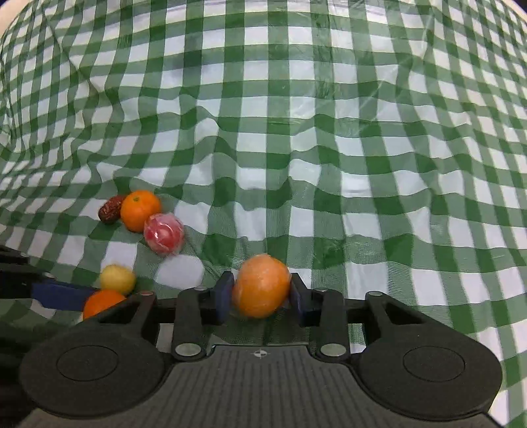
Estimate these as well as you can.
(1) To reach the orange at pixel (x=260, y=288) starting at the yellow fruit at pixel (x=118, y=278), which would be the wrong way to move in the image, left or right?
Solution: left
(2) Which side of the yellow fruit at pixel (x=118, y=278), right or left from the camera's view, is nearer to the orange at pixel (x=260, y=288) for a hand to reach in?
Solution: right
